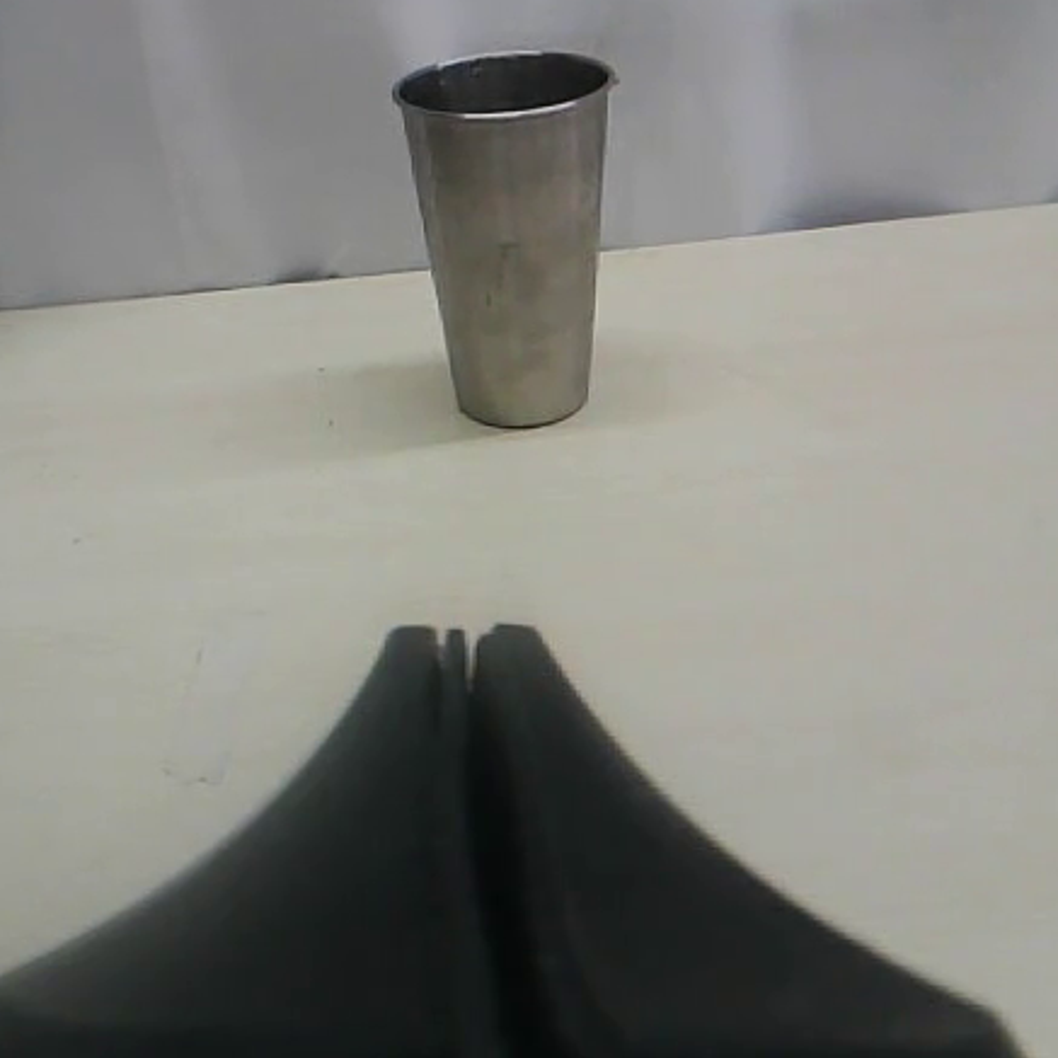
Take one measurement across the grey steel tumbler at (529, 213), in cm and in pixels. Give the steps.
Physical size ≈ 15.6 cm
Endpoints: (497, 54), (571, 412)
Size in pixels = √((571 - 497)² + (412 - 54)²) = 366 px
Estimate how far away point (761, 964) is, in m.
0.061
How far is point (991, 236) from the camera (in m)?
0.652
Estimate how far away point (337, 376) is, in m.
0.575
